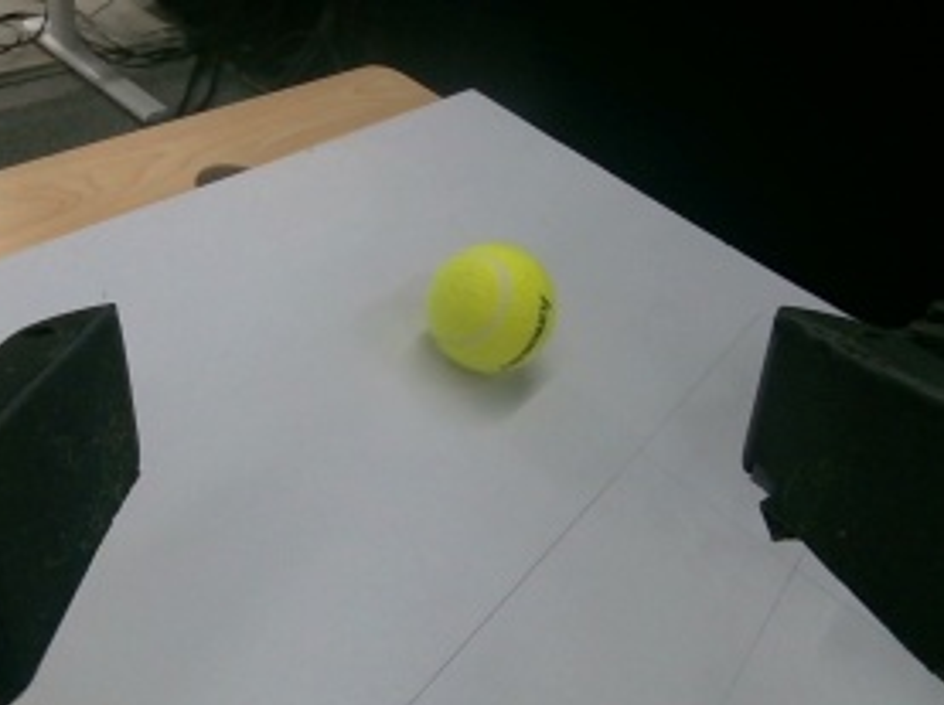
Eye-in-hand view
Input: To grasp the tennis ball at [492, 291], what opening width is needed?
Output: 6.4 cm
